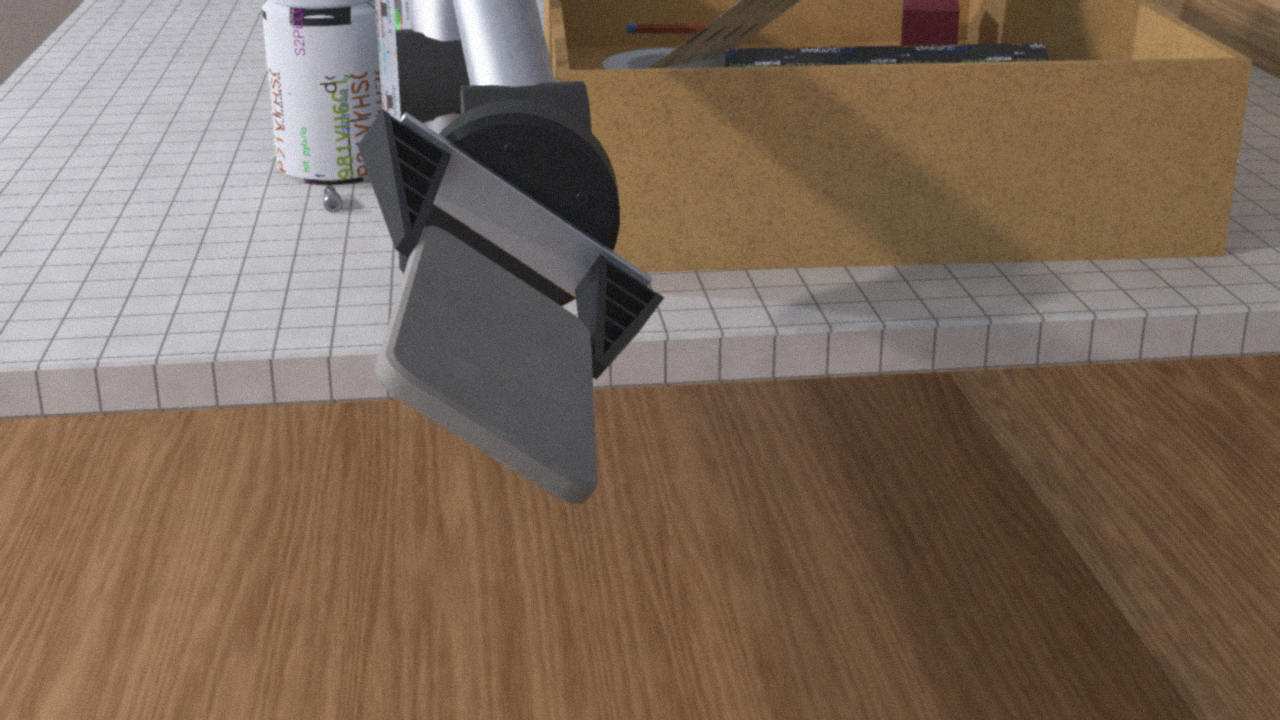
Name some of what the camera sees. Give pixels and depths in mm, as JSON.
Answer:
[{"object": "pencil", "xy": [664, 28], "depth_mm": 1234}, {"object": "bolt", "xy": [332, 200], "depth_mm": 1080}]

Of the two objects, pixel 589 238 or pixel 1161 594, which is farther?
pixel 1161 594

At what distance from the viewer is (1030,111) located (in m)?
0.95

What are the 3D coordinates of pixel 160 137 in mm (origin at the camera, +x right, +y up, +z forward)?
(-363, 169, 1249)

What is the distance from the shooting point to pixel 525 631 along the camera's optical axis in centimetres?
178.1

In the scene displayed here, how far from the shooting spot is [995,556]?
1.93 metres

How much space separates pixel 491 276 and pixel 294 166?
24.44 inches

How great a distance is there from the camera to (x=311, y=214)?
107.7 cm

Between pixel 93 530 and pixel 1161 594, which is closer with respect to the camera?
pixel 1161 594

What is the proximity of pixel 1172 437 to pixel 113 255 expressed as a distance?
3.566 ft

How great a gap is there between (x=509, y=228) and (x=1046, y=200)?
1.452ft

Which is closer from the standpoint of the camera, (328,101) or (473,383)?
(473,383)

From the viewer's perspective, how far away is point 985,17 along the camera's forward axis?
1473 mm

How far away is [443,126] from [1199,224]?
17.81 inches

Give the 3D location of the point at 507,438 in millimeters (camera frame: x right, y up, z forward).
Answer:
(-35, -21, 437)

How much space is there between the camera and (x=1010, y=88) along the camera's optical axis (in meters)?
0.95

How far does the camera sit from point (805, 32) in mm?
1525

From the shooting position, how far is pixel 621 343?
578mm
